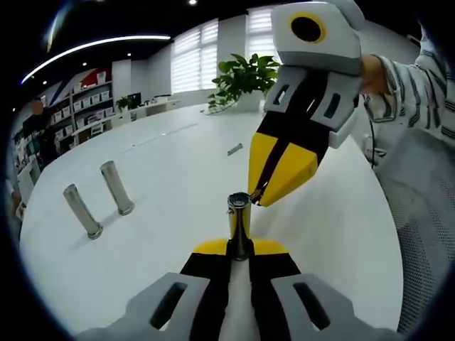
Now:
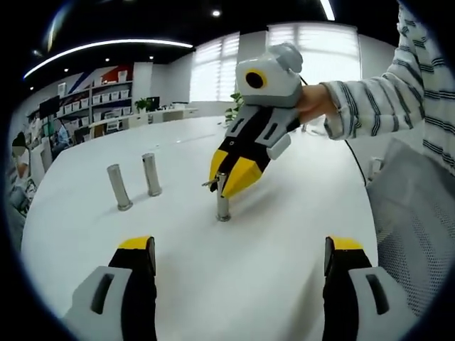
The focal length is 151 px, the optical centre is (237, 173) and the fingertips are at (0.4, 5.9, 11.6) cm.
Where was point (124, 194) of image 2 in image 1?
[89, 218]
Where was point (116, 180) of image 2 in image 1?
[76, 203]
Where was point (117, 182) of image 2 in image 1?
[77, 206]
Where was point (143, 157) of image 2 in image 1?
[101, 169]
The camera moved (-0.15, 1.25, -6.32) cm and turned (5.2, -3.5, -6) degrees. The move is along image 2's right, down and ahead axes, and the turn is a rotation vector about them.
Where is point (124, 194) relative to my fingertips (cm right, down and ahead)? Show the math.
Match in image 1: (89, 218)
Lens distortion: too large to triangulate
Estimated depth ≈ 16.6 cm
Right of the camera ≈ -15.7 cm
Down from the camera ≈ 2.9 cm
From the fingertips = (right, down, depth) − fingertips = (-15.7, 2.9, 16.6) − (0.4, 5.9, 11.6) = (-16.1, -3.0, 5.0) cm
Between the fingers? no
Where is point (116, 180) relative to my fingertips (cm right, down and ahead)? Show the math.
Match in image 1: (76, 203)
Lens distortion: too large to triangulate
Estimated depth ≈ 15.1 cm
Right of the camera ≈ -15.8 cm
Down from the camera ≈ 0.9 cm
From the fingertips = (right, down, depth) − fingertips = (-15.8, 0.9, 15.1) − (0.4, 5.9, 11.6) = (-16.2, -5.0, 3.5) cm
Between the fingers? no
